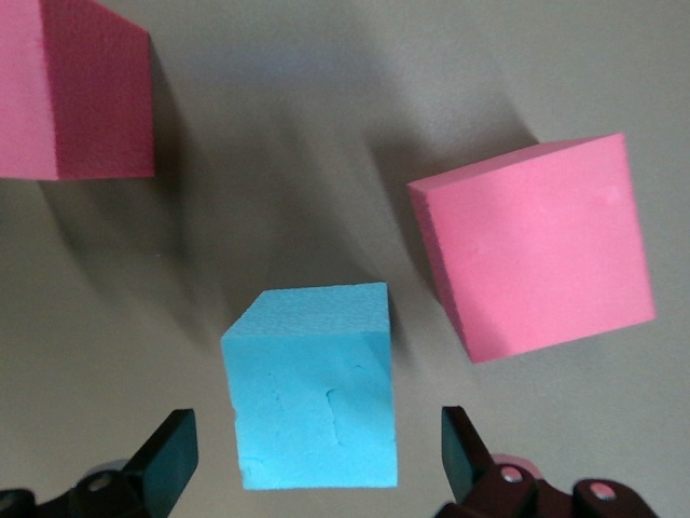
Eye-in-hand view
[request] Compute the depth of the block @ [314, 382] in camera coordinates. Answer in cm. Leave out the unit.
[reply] 14.0
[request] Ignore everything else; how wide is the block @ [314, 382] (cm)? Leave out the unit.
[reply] 5.5
